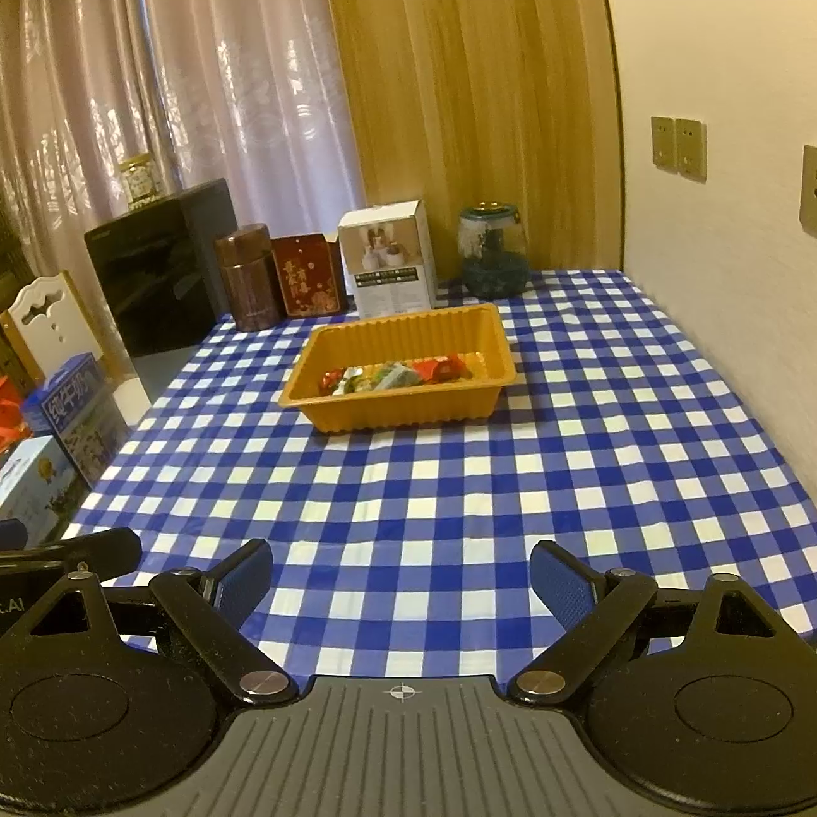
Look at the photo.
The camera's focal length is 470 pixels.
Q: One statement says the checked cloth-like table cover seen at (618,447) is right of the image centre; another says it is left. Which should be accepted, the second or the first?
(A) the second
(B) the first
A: B
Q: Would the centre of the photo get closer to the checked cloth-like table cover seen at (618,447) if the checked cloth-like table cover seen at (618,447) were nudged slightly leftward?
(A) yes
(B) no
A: A
